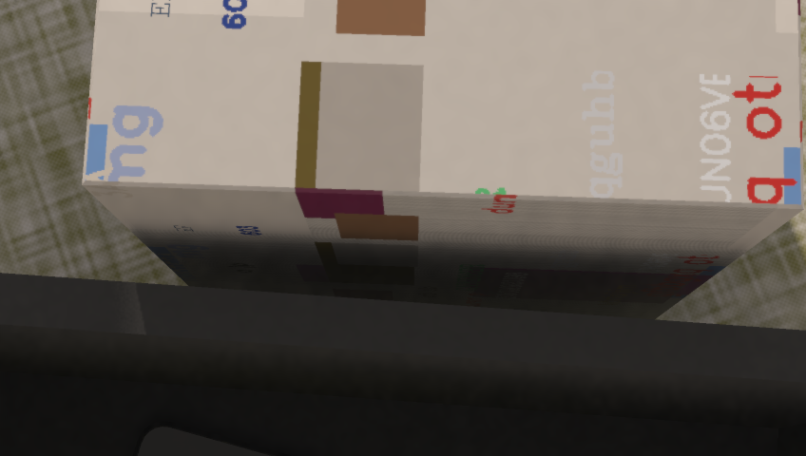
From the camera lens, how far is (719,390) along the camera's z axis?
0.367 meters

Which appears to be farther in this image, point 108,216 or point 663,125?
point 108,216

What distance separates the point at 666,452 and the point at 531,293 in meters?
0.104

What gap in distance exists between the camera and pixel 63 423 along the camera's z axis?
0.494m

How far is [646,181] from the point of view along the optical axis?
11.55 inches

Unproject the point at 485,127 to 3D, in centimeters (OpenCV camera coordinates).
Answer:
(1.7, -2.1, 29.6)

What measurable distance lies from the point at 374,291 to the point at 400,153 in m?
0.142

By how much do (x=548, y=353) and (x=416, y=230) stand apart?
42 mm

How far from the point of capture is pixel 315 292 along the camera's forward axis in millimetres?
438

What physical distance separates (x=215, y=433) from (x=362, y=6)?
23.3cm

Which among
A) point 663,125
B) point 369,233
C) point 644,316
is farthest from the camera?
point 644,316

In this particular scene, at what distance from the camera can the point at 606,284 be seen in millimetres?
402

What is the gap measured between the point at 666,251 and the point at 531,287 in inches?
2.85

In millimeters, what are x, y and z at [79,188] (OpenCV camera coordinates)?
(-118, -14, 513)

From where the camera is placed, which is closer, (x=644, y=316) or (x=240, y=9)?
(x=240, y=9)

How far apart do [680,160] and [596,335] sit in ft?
0.183

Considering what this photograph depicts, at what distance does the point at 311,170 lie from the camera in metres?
0.294

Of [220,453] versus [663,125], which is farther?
[220,453]

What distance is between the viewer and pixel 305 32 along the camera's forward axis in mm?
300

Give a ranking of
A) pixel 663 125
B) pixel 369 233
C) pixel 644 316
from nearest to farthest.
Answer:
pixel 663 125 → pixel 369 233 → pixel 644 316

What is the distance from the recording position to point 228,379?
0.454 meters

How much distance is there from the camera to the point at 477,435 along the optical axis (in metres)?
0.492

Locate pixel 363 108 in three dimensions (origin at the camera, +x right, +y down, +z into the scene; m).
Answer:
(-0.008, -0.025, 0.297)
